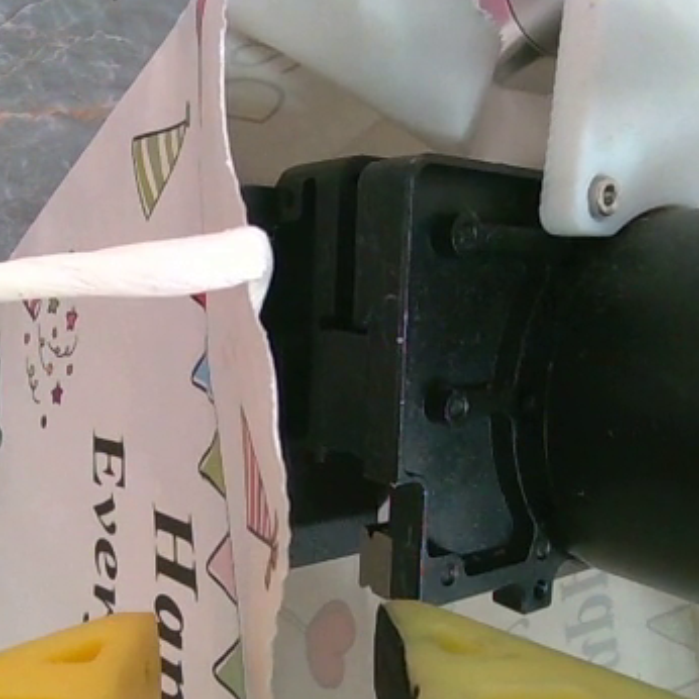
What is the depth gap between the gripper fingertips and the twisted white paper handle near 207,263, along the approach direction only?
-> 0.6 in.
What side-to-side motion aligns the claw with the twisted white paper handle near 207,263?
-> 0.3 in left.
What's the image-vertical offset of the twisted white paper handle near 207,263 from the gripper's line in the wrist camera?
A. 1.7 in down B. 1.7 in up
-> B.
